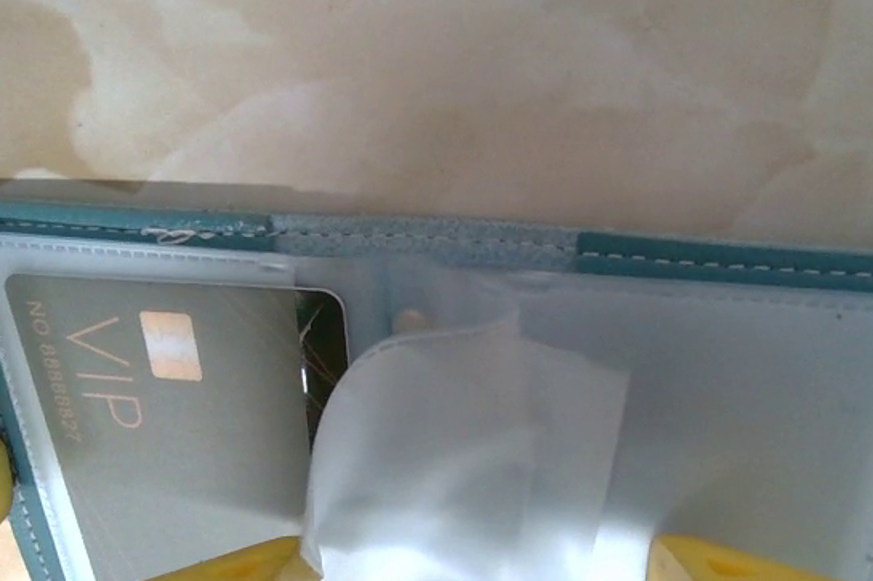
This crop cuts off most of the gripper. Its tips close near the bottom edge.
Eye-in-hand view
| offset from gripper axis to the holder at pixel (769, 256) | right by 3.8 cm, up by 4.5 cm |
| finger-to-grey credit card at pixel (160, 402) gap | 5.5 cm |
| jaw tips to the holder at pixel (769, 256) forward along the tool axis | 1.0 cm |
